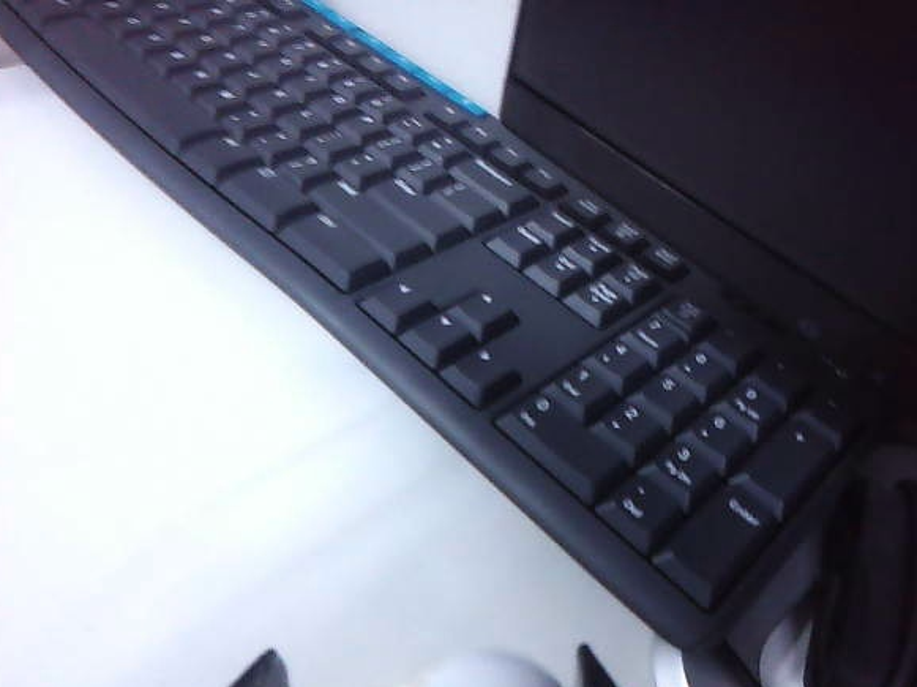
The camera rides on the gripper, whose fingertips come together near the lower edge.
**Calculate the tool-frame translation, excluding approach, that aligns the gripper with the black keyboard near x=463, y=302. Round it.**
1 centimetre to the left, 2 centimetres down

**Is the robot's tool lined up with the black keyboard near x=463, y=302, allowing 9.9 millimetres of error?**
no

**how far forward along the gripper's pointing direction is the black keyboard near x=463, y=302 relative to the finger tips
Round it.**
15 centimetres

